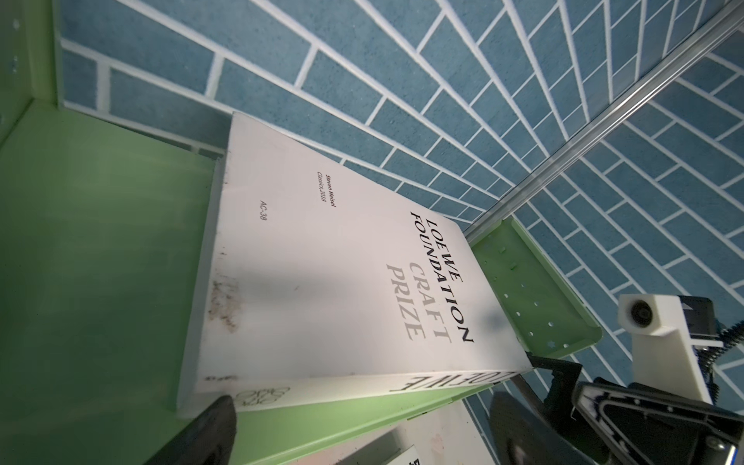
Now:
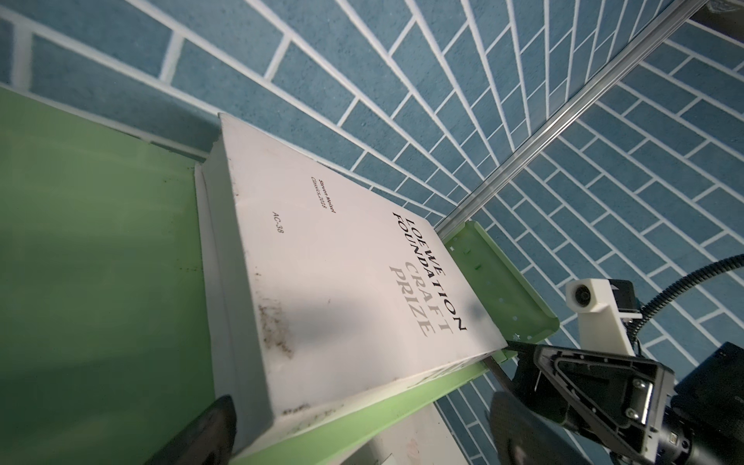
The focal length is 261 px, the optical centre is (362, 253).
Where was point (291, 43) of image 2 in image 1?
[318, 52]
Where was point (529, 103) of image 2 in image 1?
[585, 87]
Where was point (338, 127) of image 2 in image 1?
[366, 126]
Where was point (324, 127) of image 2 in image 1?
[352, 127]
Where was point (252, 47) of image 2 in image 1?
[283, 59]
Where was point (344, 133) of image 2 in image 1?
[372, 131]
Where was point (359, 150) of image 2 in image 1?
[388, 147]
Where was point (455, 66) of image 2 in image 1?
[492, 55]
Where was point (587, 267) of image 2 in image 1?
[651, 272]
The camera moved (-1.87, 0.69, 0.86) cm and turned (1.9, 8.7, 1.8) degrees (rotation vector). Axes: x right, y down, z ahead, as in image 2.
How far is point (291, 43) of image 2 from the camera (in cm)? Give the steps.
Match in image 1: (318, 52)
Lens distortion: small, but non-square pixels can throw off triangulation
Depth ≈ 21.3 cm
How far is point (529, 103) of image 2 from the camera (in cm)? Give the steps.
Match in image 1: (585, 87)
Lens distortion: small, but non-square pixels can throw off triangulation
Depth ≈ 48.2 cm
